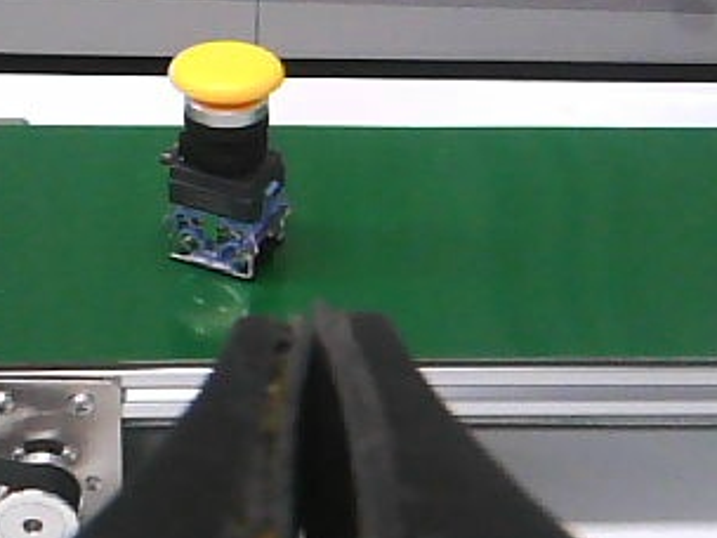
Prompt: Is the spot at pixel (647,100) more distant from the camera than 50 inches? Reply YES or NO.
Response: NO.

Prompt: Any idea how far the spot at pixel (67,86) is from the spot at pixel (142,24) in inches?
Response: About 2.2 inches.

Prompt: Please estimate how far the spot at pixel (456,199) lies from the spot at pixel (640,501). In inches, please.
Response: ~5.0 inches

